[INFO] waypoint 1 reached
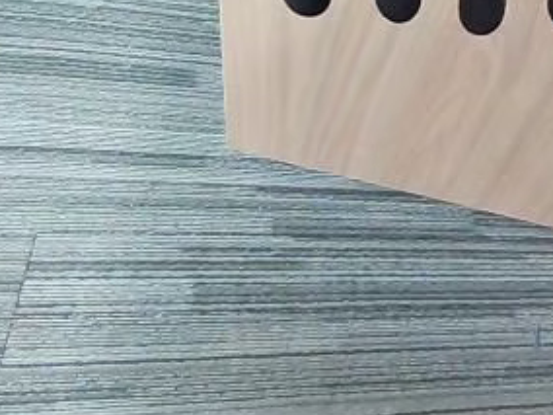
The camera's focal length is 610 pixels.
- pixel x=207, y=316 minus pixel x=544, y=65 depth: 20 centimetres
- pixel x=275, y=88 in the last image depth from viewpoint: 51 centimetres
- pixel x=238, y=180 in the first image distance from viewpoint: 67 centimetres
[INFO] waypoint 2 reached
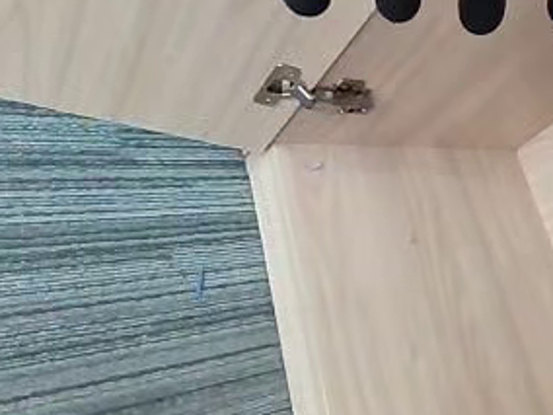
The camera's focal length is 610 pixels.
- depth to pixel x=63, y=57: 37 centimetres
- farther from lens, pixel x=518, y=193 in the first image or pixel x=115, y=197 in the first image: Pixel x=115, y=197 in the first image
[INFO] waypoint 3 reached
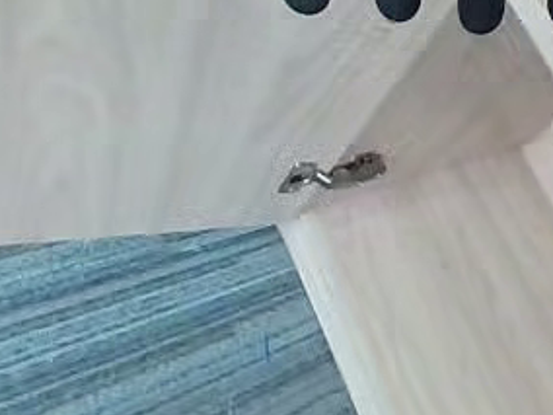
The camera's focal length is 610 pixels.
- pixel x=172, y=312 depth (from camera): 57 centimetres
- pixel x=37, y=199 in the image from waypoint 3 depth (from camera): 45 centimetres
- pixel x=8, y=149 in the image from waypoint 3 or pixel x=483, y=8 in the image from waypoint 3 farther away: Pixel x=8, y=149 in the image from waypoint 3
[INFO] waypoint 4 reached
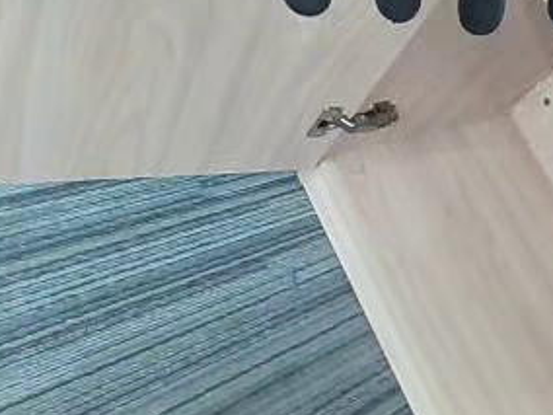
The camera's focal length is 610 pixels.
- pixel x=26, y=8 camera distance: 36 centimetres
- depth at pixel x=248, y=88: 47 centimetres
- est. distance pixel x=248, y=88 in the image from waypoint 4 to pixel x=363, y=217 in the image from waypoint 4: 22 centimetres
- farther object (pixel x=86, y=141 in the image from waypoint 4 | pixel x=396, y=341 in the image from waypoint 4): Pixel x=396, y=341 in the image from waypoint 4
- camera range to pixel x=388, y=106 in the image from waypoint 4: 57 centimetres
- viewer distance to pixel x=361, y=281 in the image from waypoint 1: 62 centimetres
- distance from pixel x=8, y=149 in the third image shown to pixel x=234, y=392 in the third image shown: 29 centimetres
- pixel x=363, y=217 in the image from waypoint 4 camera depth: 63 centimetres
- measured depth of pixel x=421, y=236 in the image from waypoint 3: 61 centimetres
